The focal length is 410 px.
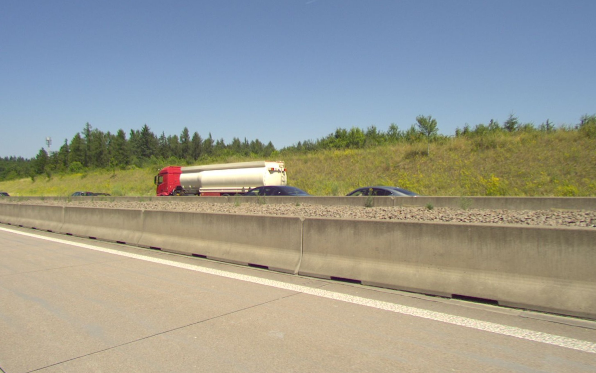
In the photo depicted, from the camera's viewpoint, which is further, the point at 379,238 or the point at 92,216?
the point at 92,216

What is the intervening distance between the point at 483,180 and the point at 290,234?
2525 centimetres

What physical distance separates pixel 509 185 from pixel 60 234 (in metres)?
25.9

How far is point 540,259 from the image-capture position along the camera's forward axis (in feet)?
17.0

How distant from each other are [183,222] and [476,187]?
953 inches

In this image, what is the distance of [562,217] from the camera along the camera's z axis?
643 cm

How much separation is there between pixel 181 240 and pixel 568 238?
7.96 m

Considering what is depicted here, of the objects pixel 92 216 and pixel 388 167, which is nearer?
pixel 92 216

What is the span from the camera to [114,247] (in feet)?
37.5

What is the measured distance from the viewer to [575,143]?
28440 mm

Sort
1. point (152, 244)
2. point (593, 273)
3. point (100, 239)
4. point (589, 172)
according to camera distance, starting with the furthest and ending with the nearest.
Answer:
1. point (589, 172)
2. point (100, 239)
3. point (152, 244)
4. point (593, 273)

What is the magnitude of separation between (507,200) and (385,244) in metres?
3.10

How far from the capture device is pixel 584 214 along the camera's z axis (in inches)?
257

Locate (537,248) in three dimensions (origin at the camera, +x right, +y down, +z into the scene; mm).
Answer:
(3023, 760, 5214)

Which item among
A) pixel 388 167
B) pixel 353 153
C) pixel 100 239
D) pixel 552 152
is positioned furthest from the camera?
pixel 353 153

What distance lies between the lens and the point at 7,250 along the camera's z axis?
441 inches

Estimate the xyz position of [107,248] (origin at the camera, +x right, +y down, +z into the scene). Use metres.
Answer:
(-5.40, 1.69, 11.42)

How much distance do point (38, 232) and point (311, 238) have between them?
47.5ft

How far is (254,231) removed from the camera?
27.1 ft

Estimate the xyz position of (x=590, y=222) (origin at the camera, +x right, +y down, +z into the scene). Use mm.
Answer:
(4267, 508, 6048)

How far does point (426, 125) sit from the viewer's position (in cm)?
3379

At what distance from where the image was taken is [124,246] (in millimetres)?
11759

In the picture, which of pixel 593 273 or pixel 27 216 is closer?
pixel 593 273
